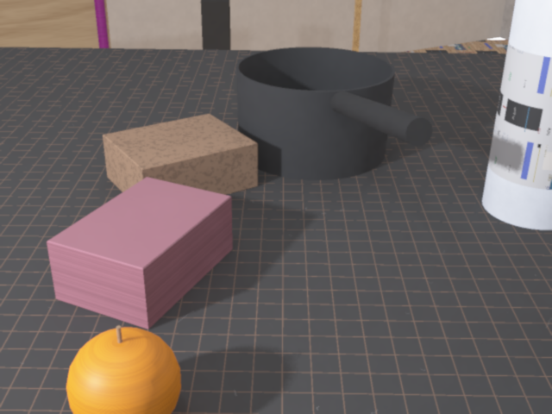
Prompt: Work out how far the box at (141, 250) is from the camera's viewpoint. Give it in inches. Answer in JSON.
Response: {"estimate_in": 18.9}

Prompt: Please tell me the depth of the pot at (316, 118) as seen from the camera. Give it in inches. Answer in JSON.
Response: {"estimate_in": 26.5}

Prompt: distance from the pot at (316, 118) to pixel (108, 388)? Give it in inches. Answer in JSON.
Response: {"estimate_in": 15.1}

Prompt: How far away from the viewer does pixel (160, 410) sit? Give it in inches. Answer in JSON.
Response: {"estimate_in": 14.7}

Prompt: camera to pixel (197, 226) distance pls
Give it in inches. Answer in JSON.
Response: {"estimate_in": 20.3}

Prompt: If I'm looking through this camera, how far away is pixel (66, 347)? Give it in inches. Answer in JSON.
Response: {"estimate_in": 18.3}

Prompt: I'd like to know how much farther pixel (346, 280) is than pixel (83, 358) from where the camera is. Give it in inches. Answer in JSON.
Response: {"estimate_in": 6.5}

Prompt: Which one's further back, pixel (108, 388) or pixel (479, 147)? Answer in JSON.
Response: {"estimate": "pixel (479, 147)"}

